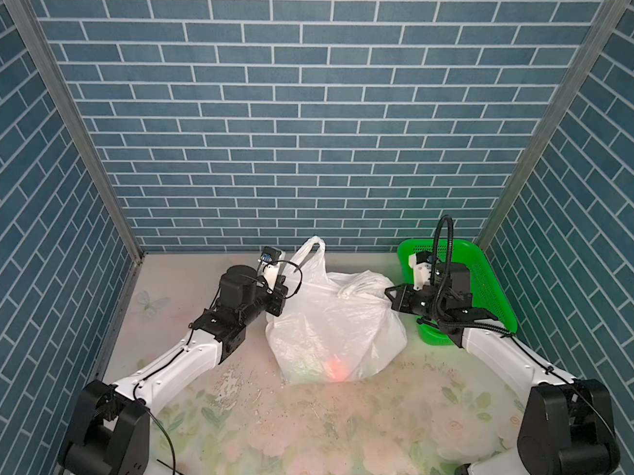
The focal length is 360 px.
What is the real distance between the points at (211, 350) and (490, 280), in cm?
87.1
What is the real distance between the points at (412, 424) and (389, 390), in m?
0.096
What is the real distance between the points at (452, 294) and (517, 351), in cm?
17.2
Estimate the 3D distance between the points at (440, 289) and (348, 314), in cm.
23.6
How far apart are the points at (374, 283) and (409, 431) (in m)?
0.369
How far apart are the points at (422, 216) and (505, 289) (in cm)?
34.7
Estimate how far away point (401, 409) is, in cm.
89.5
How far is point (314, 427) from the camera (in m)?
0.865
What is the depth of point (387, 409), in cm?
89.1
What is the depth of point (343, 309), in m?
0.859
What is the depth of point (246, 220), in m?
1.173
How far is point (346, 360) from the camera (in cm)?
87.8
